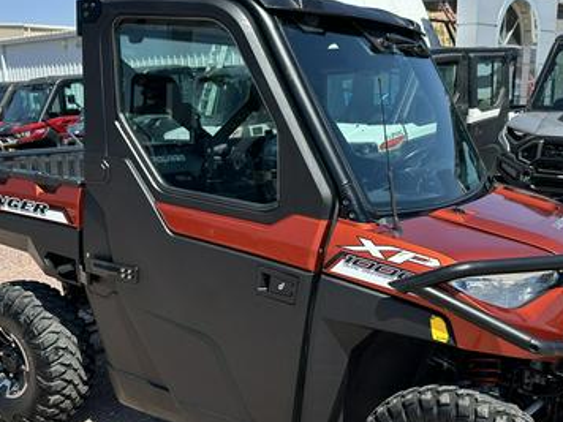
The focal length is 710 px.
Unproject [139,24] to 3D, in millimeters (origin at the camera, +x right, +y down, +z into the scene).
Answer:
(-589, -774, 3010)

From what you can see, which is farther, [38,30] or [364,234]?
[38,30]

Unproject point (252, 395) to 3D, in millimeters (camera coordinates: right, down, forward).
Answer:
(-118, 748, 2846)

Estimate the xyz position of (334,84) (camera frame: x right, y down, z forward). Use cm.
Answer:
(20, -49, 279)

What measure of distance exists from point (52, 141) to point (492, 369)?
1094cm

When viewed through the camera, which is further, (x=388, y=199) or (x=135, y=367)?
(x=135, y=367)

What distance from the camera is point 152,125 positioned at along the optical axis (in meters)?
3.07

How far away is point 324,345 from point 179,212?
0.81m

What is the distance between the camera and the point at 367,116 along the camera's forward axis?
2824mm

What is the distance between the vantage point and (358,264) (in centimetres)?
254

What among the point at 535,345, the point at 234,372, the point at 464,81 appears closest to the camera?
the point at 535,345

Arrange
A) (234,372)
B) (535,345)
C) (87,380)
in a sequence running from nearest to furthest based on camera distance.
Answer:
(535,345) < (234,372) < (87,380)

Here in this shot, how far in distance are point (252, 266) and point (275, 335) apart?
0.28 metres

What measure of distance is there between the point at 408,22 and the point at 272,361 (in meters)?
1.75

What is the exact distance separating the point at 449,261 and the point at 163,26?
1.50 m

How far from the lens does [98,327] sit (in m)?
3.37

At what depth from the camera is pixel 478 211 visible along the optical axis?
2.96 metres

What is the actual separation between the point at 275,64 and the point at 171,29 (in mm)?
550

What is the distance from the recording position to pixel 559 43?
7.68 m

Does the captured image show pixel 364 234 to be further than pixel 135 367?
No

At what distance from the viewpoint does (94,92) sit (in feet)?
10.2

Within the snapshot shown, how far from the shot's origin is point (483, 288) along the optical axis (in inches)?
96.9

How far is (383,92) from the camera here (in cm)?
296
